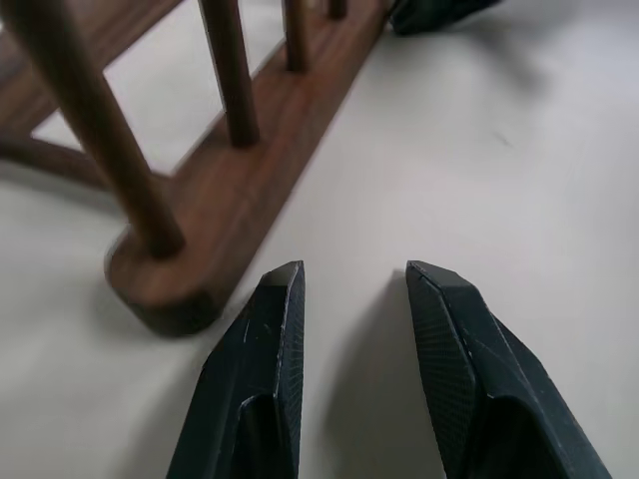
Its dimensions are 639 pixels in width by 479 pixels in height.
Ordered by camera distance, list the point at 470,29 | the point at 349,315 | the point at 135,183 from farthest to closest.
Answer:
the point at 470,29, the point at 349,315, the point at 135,183

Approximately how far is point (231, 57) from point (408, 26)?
0.395 ft

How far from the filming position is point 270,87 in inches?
4.97

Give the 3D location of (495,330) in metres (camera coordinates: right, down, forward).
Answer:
(0.030, 0.015, 0.067)

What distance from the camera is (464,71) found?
0.547 feet

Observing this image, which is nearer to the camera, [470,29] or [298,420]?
[298,420]

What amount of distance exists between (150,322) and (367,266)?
0.190 feet

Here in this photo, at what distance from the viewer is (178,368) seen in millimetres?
97

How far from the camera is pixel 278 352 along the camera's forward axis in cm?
6.5

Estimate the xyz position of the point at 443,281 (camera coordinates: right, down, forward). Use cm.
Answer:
(2.5, 0.8, 8.0)

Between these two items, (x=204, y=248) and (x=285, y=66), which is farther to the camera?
(x=285, y=66)

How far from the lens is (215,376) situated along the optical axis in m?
0.063

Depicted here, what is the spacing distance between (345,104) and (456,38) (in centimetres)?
7.1

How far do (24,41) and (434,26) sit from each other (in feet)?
0.569

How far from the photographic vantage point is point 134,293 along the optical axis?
84 mm

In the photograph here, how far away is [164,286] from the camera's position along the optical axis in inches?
3.33

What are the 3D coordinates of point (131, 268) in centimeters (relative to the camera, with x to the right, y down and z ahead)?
(-4.2, 0.6, 8.7)

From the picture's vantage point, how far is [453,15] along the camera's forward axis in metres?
0.176

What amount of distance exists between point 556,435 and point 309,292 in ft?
0.218

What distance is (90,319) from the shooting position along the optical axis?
0.102 meters

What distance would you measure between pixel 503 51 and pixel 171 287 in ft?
0.571

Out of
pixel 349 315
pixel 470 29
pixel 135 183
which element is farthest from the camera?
pixel 470 29

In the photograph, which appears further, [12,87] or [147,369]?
[12,87]
